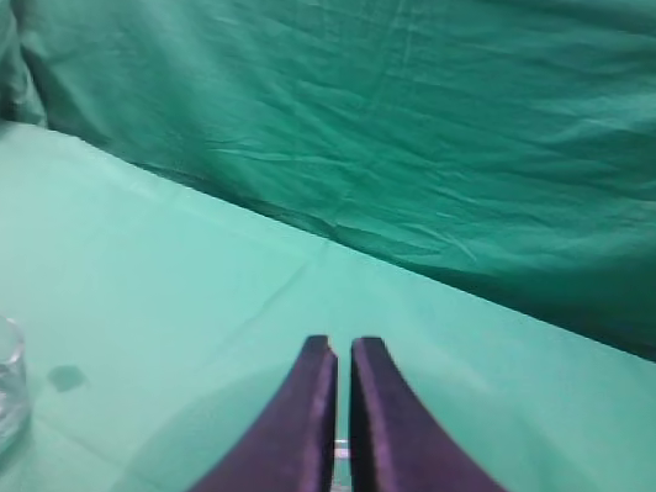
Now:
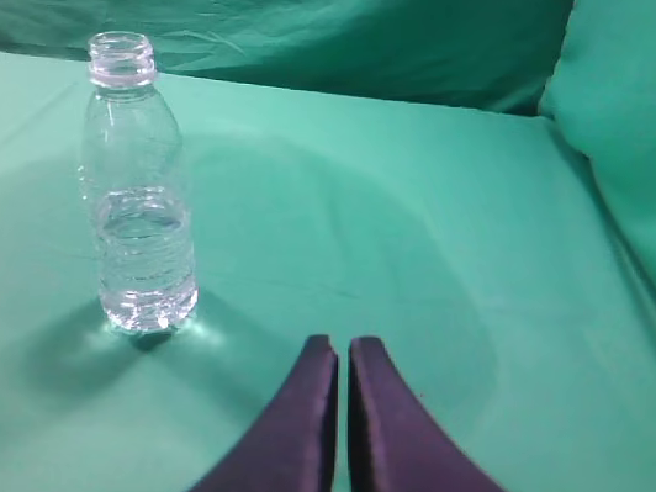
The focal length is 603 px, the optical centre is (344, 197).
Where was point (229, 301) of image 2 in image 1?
out of view
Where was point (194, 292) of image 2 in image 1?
out of view
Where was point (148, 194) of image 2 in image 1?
out of view
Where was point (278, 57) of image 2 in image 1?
[513, 273]
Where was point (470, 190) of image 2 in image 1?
out of view
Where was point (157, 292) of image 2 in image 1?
out of view
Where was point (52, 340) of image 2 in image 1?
out of view
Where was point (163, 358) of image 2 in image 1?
out of view
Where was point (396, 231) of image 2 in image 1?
out of view
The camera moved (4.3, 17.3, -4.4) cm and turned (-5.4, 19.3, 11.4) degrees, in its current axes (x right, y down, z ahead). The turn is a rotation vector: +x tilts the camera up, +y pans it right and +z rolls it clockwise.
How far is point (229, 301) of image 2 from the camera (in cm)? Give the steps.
In image 1: out of view, so can't triangulate
Depth ≈ 40.8 cm
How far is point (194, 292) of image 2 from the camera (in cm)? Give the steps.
In image 1: out of view, so can't triangulate
Depth ≈ 39.6 cm
